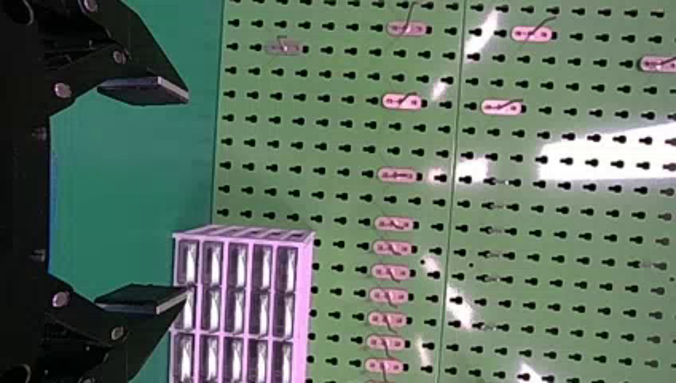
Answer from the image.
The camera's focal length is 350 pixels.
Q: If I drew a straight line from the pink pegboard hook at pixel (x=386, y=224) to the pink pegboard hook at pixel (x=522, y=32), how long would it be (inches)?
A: approximately 18.5 inches
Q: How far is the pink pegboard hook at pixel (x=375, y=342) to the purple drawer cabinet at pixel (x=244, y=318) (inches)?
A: approximately 11.5 inches
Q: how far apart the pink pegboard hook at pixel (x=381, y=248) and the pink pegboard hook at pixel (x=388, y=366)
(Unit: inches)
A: approximately 9.7 inches
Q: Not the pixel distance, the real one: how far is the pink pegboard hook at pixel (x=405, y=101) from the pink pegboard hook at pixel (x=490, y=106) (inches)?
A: approximately 6.7 inches
